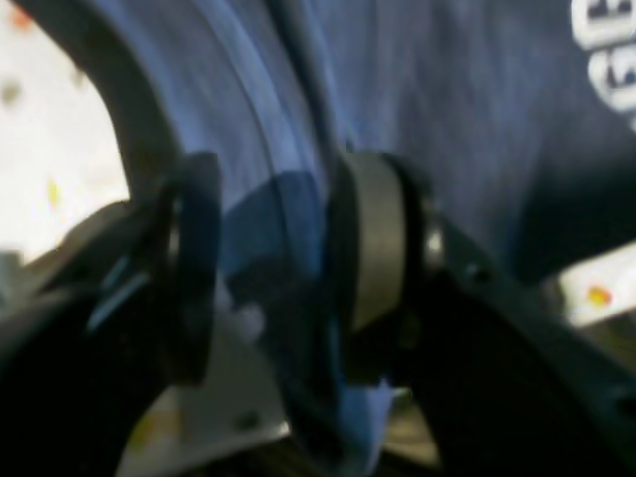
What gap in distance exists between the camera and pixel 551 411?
66 mm

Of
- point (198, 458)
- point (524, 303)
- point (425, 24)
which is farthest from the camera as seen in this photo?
point (425, 24)

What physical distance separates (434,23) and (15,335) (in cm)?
19.4

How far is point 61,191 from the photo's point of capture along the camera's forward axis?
0.158m

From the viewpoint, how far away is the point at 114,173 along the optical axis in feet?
0.538

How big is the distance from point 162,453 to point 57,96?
0.363ft

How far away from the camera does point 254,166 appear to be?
0.537 feet

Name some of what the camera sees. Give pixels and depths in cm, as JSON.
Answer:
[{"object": "T-shirt", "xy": [404, 35], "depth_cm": 20.8}]

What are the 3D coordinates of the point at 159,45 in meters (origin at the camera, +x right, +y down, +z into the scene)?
(-0.048, -0.059, 0.163)

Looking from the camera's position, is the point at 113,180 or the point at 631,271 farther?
the point at 631,271

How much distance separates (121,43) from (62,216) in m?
0.056

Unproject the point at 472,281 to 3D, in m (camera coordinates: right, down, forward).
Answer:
(0.023, 0.006, 0.085)

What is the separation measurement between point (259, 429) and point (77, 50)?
0.129m

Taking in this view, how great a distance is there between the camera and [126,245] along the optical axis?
0.089 meters

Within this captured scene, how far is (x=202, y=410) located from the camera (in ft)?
0.517

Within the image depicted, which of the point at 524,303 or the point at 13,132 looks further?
the point at 13,132

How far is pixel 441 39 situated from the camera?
0.704 feet

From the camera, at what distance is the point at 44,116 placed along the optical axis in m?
0.161
